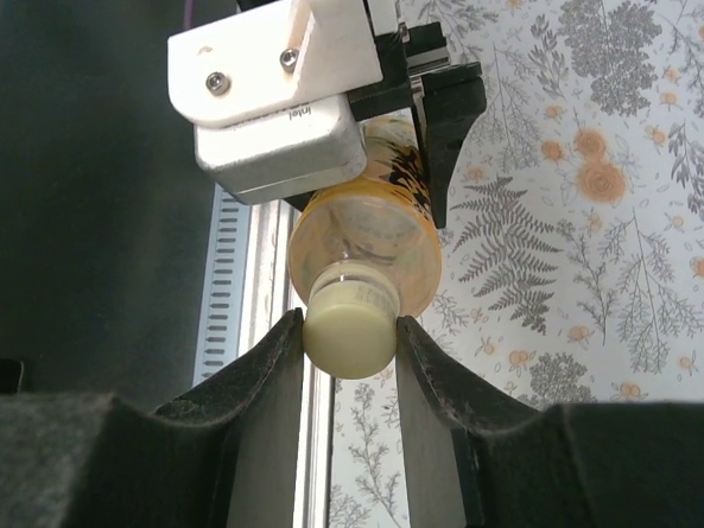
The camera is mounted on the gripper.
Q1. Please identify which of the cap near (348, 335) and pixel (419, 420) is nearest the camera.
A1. pixel (419, 420)

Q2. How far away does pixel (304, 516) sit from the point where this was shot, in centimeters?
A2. 39.7 centimeters

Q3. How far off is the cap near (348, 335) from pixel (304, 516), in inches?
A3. 12.9 inches

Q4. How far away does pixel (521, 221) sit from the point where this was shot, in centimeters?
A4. 45.0 centimeters

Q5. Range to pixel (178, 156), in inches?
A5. 19.8 inches

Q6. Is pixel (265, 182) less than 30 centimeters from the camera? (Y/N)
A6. Y

